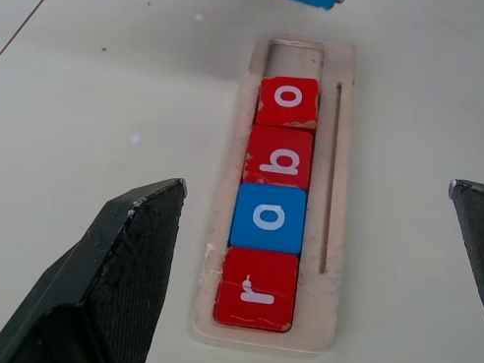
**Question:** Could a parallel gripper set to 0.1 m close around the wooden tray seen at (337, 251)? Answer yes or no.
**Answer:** yes

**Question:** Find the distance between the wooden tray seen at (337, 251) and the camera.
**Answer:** That's 6.7 in.

